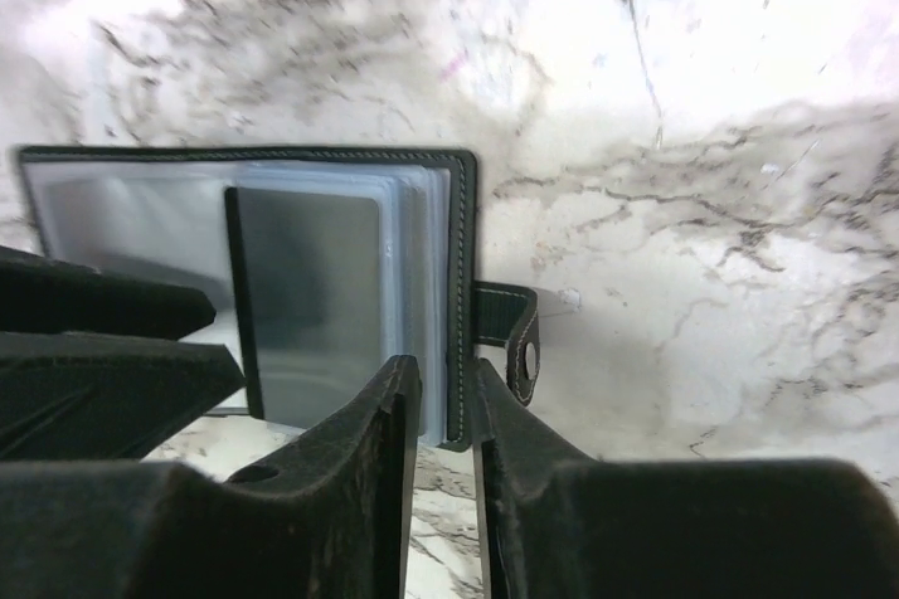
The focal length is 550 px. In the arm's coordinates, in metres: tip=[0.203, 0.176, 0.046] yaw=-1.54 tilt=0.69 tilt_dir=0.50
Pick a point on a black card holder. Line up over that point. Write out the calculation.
Black card holder: at (490, 306)
Where the gripper would land: (479, 334)
Error right in the image ≈ 0.003 m
Error up in the image ≈ 0.010 m
Image right, in the arm's axes = (cos(yaw), sin(yaw)) = (cos(-1.54), sin(-1.54)) = (0.031, -1.000)
Image up, in the arm's axes = (-sin(yaw), cos(yaw)) = (1.000, 0.031)
Move = error right × image right + error up × image up = 0.003 × (0.031, -1.000) + 0.010 × (1.000, 0.031) = (0.010, -0.003) m
Goal = tip + move = (0.203, 0.176) + (0.010, -0.003) = (0.213, 0.173) m
Distance to move = √(0.010² + (-0.003)²) = 0.010 m
Lined up already (within 0.02 m)? 0.010 < 0.02, so yes
